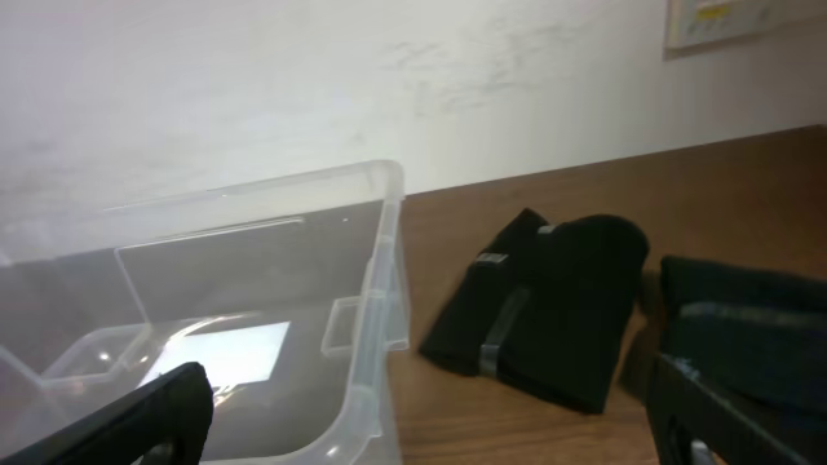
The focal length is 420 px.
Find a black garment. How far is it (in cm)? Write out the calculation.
Location: (575, 264)
Endpoints: (467, 273), (626, 322)
Apparent span = sqrt((626 - 467)^2 + (322 - 273)^2) = 166 px
Real span ≈ 12.6 cm
Depth = focal length * real span / apparent span = 420 * 12.6 / 166 = 31.9 cm
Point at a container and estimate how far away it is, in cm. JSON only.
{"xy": [239, 278], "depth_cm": 41.2}
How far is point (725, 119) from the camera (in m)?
0.58
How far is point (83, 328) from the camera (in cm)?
43.9
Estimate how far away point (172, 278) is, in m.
0.41
